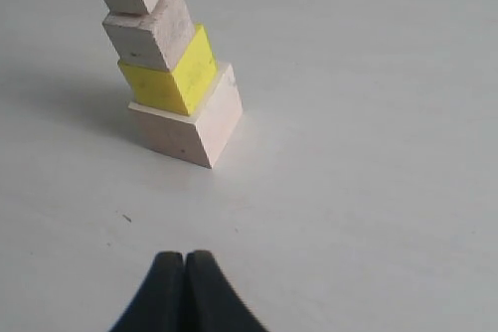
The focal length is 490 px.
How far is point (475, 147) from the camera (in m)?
0.457
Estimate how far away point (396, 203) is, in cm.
44.7
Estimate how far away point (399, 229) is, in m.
0.433
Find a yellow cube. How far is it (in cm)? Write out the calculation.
Location: (176, 90)
Endpoints: (136, 97), (214, 59)
Apparent size = √((214 - 136)² + (97 - 59)²) = 87 px
Real size ≈ 8.3 cm
Depth = focal length × real size / apparent size = 490 × 8.3 / 87 = 46.7 cm
